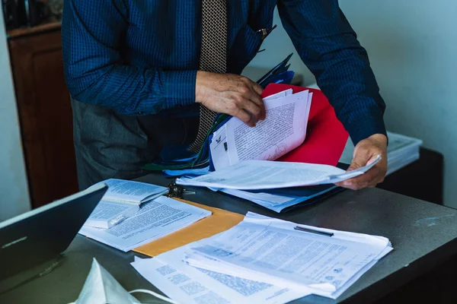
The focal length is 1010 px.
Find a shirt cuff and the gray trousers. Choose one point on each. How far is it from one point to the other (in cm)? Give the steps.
Shirt cuff: pixel (365, 127), depth ≈ 185.0 cm
Gray trousers: pixel (122, 141), depth ≈ 202.1 cm
Offset across the image ≈ 46.4 cm
Depth offset = 202.1 - 185.0 = 17.1 cm
Straight-line distance = √(offset across the image² + depth offset²) = √(46.4² + 17.1²) = 49.5 cm
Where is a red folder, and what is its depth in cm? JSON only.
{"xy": [317, 130], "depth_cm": 191.0}
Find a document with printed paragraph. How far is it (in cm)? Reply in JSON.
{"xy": [290, 255], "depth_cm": 155.4}
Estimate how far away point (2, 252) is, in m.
1.465
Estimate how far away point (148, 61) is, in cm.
194.4
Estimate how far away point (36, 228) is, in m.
1.476
